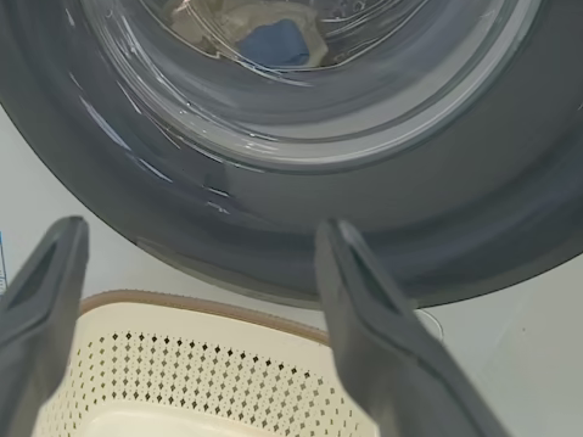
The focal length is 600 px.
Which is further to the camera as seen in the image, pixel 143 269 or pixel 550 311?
pixel 550 311

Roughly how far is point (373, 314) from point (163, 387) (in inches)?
21.78

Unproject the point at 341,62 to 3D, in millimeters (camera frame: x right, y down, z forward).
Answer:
(41, -129, 494)

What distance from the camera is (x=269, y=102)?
49.2 cm

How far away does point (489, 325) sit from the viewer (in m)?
0.625

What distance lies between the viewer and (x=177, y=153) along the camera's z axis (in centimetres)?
45.9

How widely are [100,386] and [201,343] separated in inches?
4.28

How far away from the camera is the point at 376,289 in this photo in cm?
8.9

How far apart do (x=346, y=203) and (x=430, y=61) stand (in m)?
0.123

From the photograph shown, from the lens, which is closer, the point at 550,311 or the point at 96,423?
the point at 96,423

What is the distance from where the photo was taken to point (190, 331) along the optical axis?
0.563 metres

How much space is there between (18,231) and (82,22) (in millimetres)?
245

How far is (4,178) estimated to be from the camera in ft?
1.711

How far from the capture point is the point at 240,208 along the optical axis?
0.456 meters

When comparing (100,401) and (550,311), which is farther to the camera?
(550,311)

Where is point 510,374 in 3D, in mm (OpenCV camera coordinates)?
(250, 179, 759)

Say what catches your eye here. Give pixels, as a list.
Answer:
- pale yellow clothes (214, 6)

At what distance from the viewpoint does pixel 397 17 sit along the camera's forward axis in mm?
463
